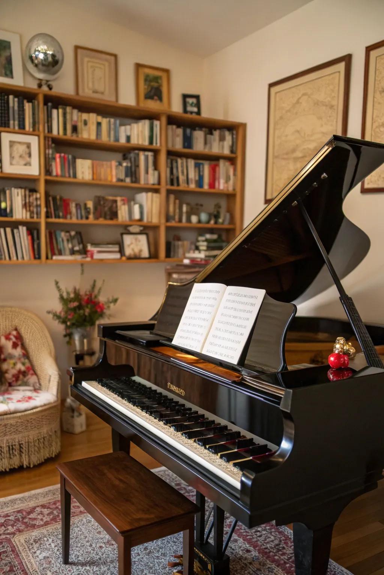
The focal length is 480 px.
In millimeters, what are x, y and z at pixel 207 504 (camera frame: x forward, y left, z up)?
(2580, -85, -1160)

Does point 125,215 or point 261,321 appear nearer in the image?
point 261,321

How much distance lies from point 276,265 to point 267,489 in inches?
57.9

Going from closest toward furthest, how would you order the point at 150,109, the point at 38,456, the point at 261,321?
1. the point at 261,321
2. the point at 38,456
3. the point at 150,109

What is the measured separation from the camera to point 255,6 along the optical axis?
3.61 meters

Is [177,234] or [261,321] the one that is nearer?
[261,321]

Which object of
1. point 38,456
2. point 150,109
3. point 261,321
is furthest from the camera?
point 150,109

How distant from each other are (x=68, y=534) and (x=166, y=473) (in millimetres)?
979

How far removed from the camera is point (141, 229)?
13.6 ft

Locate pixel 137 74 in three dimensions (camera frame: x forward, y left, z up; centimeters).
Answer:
(414, 47, 183)

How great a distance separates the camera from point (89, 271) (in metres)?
4.11

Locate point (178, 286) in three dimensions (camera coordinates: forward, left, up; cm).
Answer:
(232, 7, 1)

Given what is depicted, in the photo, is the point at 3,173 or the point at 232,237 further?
the point at 232,237

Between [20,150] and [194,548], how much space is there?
283 cm

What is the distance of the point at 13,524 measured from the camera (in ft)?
7.79

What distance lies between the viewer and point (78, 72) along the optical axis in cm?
385

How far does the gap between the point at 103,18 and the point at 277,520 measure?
3.99 m

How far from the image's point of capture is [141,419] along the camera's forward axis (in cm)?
183

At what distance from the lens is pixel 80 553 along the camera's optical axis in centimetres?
215

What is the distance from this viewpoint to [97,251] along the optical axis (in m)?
3.83

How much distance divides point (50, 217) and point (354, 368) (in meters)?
2.71

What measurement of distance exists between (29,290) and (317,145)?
2488mm

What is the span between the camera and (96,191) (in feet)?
13.3
